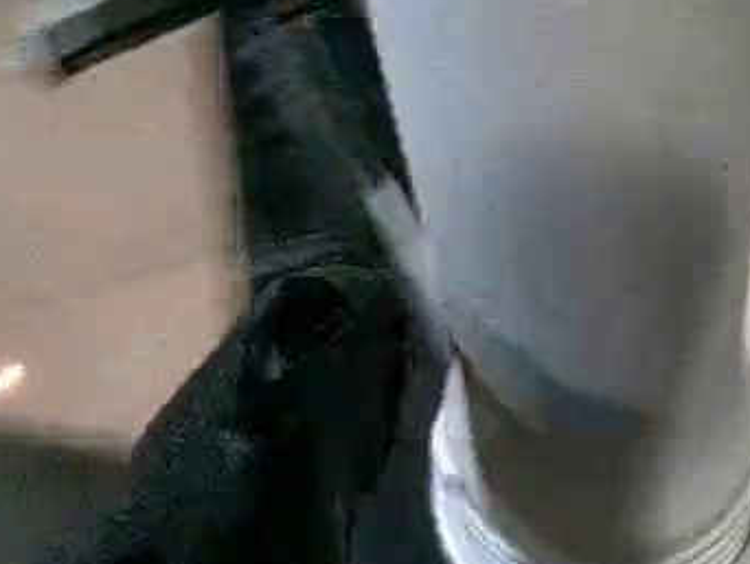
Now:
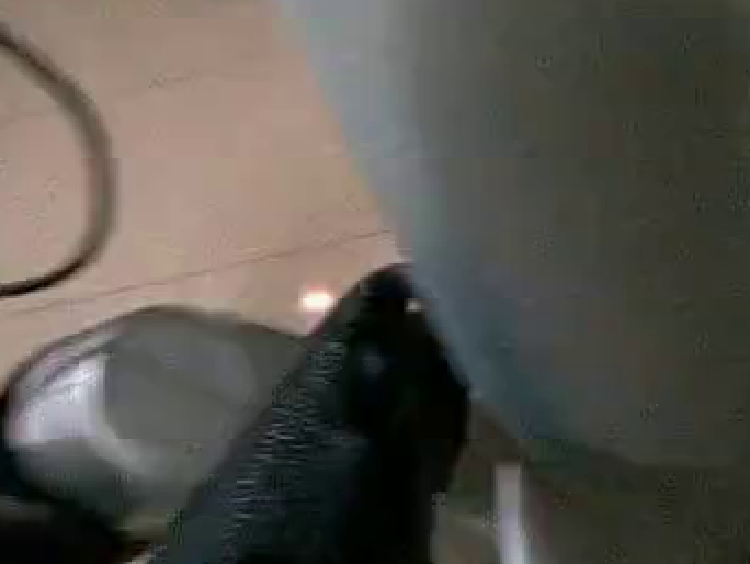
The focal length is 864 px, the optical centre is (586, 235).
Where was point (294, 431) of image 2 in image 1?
on the gripper
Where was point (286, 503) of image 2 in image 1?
on the gripper
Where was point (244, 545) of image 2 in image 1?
on the gripper
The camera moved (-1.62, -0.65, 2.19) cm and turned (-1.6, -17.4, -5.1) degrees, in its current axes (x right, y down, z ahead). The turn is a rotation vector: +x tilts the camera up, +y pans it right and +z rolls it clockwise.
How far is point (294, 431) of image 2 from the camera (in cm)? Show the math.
Match in image 1: it moves with the camera, so can't triangulate
Depth by eye ≈ 7.4 cm
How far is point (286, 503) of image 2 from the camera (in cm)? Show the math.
Match in image 1: it moves with the camera, so can't triangulate
Depth by eye ≈ 6.8 cm
